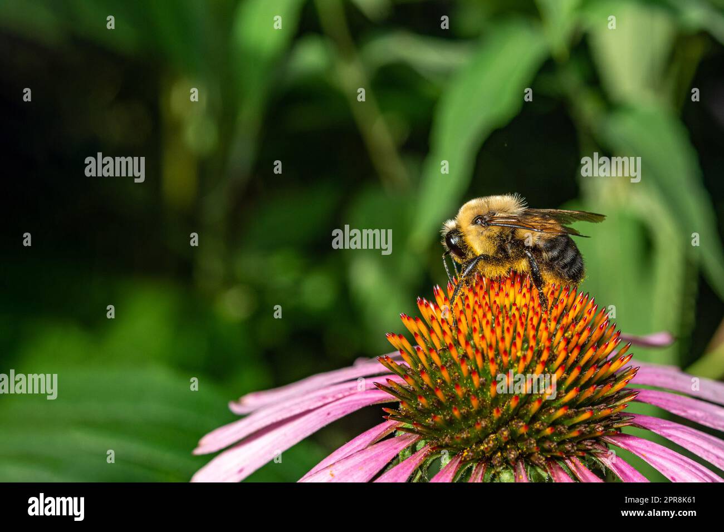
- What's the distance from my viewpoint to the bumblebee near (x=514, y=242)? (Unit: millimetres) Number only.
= 148
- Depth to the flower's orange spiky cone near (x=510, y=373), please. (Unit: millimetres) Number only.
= 136
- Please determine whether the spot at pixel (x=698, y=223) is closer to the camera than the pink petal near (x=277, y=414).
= no
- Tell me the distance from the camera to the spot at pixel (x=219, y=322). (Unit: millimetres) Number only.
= 220
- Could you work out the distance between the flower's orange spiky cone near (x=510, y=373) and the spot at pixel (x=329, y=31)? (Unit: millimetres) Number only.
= 99
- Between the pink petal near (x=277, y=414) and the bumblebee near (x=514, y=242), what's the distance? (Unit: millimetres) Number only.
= 38
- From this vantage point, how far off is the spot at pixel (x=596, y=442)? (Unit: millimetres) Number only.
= 132
